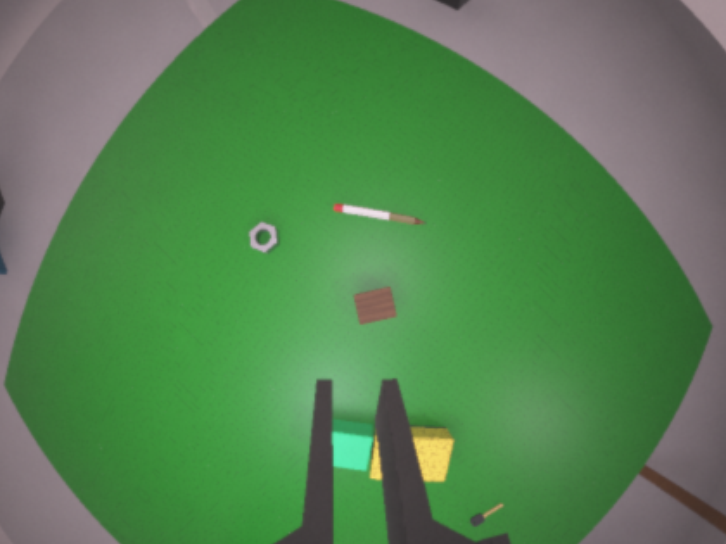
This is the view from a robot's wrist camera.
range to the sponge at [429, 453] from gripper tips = 27.8 cm
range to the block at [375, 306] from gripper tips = 24.0 cm
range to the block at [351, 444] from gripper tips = 26.1 cm
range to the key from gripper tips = 41.8 cm
